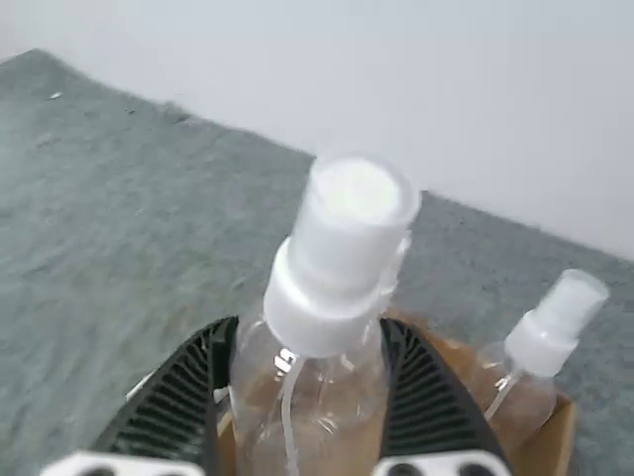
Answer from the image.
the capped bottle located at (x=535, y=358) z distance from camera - 7.8 in
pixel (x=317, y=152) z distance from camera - 20.3 in
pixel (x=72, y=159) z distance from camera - 19.0 in
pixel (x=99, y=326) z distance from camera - 13.2 in
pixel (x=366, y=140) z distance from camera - 18.9 in
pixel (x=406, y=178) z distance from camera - 19.1 in
